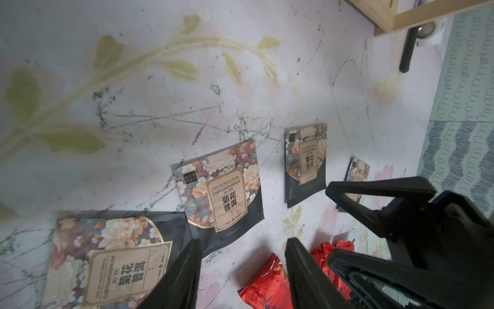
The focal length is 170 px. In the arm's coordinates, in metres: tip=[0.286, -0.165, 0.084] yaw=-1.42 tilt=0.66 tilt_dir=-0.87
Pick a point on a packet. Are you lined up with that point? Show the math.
Packet: pixel (304, 139)
Going straight down, the gripper lands at: (201, 202)
Offset right in the image ≈ 0.130 m
Offset up in the image ≈ 0.045 m
Image right, in the arm's axes = (cos(yaw), sin(yaw)) = (cos(-1.42), sin(-1.42)) = (0.150, -0.989)
Image up, in the arm's axes = (-sin(yaw), cos(yaw)) = (0.989, 0.150)
Move = offset right * image right + offset up * image up = 0.130 * (0.150, -0.989) + 0.045 * (0.989, 0.150) = (0.064, -0.122) m
Target = tip + move = (0.286, -0.165) + (0.064, -0.122) = (0.350, -0.287) m
Length of the move = sqrt(0.064^2 + (-0.122)^2) = 0.138 m
Lined up (within 0.02 m)? 0.138 >= 0.02, so no
